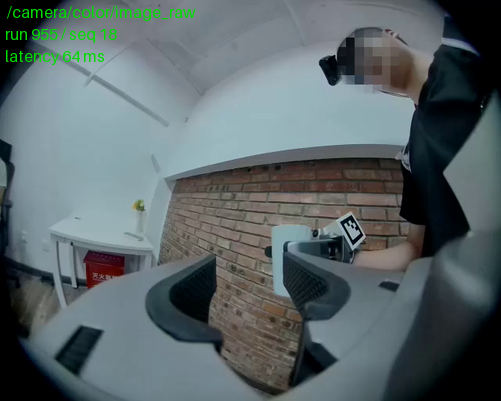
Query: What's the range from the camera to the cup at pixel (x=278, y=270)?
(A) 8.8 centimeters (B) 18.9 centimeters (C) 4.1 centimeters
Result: B
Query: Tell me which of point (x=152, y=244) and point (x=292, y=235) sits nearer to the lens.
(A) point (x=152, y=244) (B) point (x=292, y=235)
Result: B
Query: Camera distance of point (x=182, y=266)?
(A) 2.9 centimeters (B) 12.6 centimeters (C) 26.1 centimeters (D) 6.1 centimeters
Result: D
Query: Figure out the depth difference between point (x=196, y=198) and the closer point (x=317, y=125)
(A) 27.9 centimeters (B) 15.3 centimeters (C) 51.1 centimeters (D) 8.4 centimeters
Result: C
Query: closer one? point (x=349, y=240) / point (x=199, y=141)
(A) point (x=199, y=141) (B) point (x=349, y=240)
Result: B
